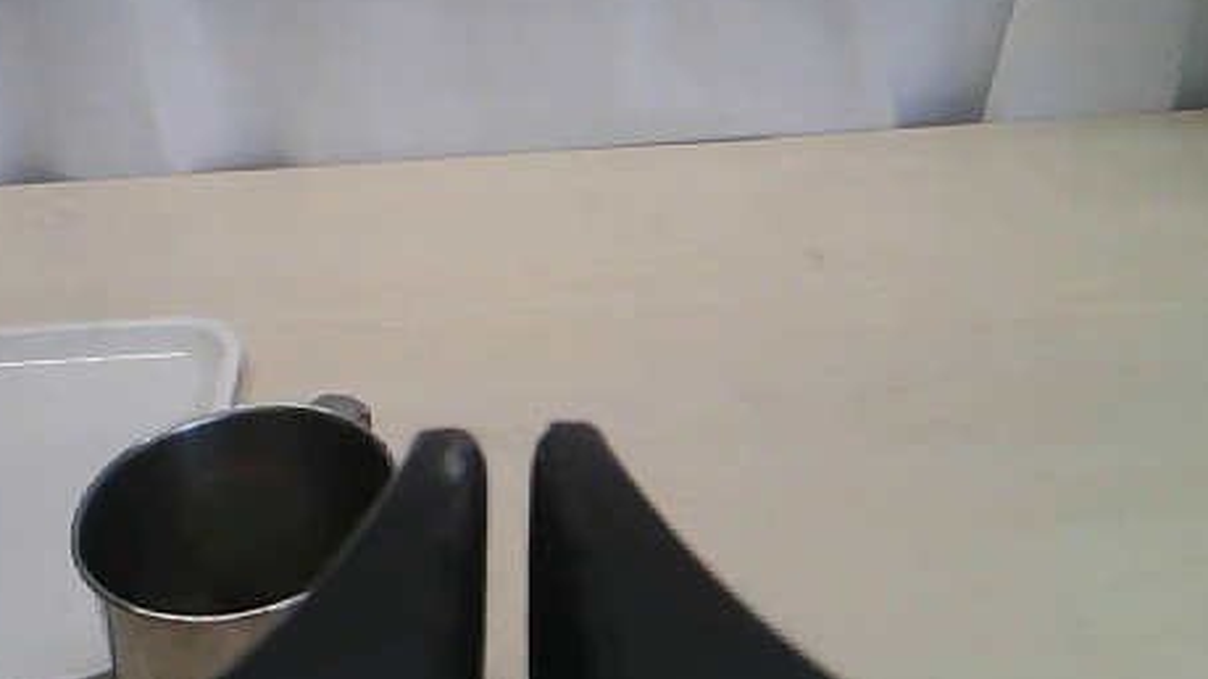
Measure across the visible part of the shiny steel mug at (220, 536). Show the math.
Real size ≈ 9.0 cm
Opposite edges: (102, 607), (380, 441)
Size in pixels = √((380 − 102)² + (607 − 441)²) = 324 px
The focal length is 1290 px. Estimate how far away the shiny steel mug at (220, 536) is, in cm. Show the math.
Distance from the camera = focal length × real size ÷ size in pixels = 1290 × 9.0 ÷ 324 = 35.8 cm
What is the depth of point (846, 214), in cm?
66.3
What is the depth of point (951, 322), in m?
0.57
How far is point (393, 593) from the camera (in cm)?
8.5
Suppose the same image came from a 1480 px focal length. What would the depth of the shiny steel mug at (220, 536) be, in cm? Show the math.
Distance from the camera = focal length × real size ÷ size in pixels = 1480 × 9.0 ÷ 324 = 41.1 cm
